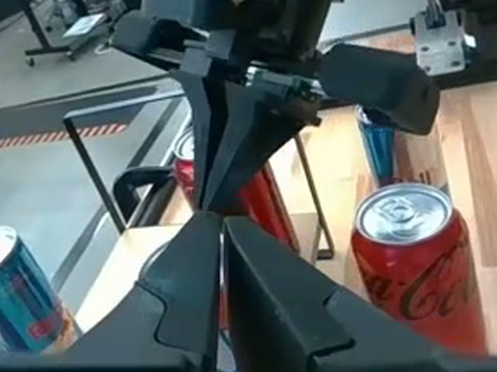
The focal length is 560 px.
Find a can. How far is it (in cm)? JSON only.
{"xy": [413, 250], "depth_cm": 30.4}
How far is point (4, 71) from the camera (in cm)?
470.8
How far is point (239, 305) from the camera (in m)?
0.09
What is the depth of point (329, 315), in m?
0.07
